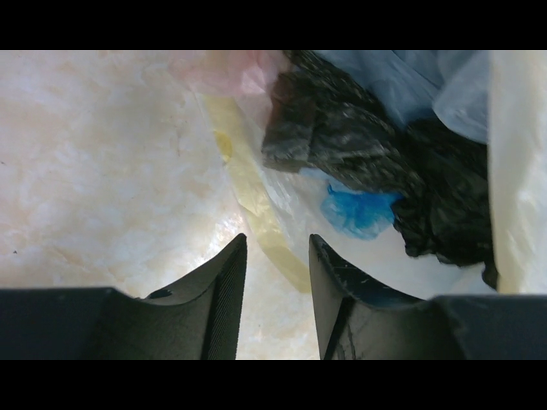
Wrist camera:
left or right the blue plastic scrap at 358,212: right
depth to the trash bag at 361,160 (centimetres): 20.6
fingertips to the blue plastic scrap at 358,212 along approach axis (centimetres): 9.9
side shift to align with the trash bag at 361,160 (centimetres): right 6.2
